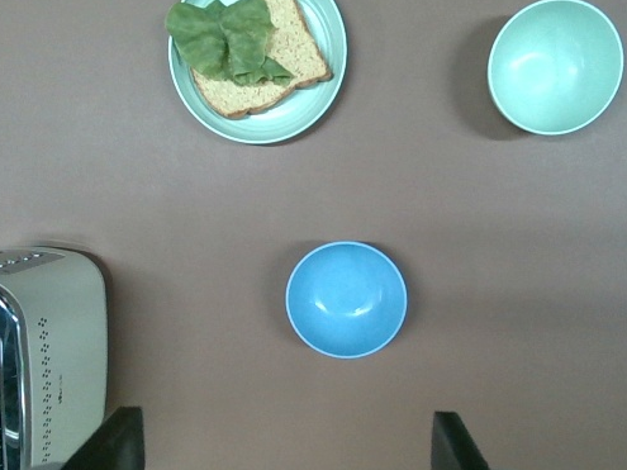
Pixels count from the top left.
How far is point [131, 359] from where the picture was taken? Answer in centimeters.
Its depth is about 63.3 centimeters.

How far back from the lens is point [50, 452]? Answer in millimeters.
Its depth is about 506 millimeters.

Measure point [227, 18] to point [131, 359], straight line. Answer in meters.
Best guess: 0.431 meters.

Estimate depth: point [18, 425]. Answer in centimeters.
Point [18, 425] sits about 46.0 centimeters away.

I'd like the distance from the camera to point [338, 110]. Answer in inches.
Close to 22.7 inches.

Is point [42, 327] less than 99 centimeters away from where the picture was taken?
Yes.

